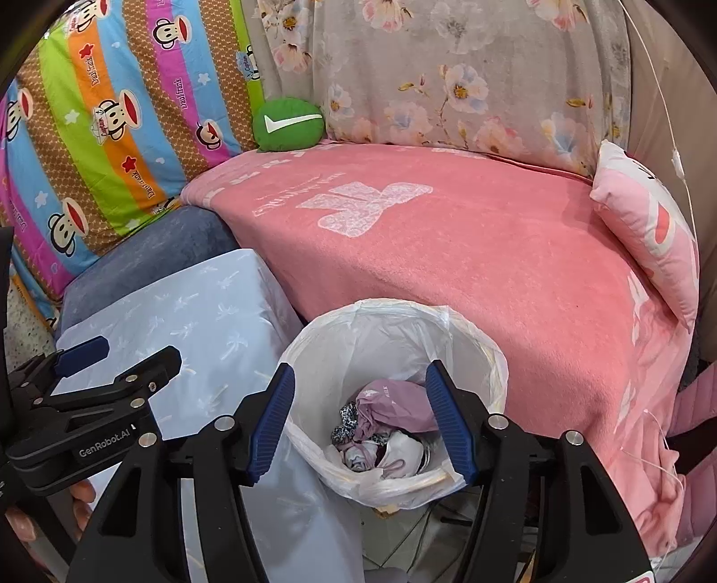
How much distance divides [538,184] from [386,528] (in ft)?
3.658

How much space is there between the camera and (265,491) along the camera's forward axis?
0.214 m

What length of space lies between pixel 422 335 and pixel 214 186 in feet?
3.049

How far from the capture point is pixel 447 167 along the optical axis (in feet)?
2.263

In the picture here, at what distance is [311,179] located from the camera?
0.725 metres

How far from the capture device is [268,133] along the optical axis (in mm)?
1086

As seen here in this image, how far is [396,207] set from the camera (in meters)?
0.528

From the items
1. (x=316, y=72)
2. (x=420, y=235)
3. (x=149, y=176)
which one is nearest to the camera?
(x=420, y=235)

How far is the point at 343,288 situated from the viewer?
47.2 centimetres

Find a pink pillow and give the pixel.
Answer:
(645,224)

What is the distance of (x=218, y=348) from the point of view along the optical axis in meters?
0.361

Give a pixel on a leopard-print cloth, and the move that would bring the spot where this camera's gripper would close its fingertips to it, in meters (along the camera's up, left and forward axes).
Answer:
[343,424], offset (-0.168, 0.029, 0.303)

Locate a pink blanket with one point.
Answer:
(447, 251)

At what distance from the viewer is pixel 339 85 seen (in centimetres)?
89.5

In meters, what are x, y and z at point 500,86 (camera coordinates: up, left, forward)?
(0.633, -0.412, 0.551)

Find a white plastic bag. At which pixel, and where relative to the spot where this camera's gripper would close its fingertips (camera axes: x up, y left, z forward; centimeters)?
[474, 345], offset (-1.7, -13.6, 18.2)

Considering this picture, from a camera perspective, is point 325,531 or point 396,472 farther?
point 396,472

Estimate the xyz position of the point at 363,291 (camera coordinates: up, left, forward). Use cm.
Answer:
(1.6, -0.4, 44.2)

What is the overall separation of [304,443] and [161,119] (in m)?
1.227

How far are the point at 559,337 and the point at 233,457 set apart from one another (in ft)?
1.112

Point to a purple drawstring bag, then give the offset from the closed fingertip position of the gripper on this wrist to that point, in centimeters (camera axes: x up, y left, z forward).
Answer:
(396, 402), offset (-11.1, -5.1, 25.8)

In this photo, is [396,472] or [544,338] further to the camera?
[396,472]
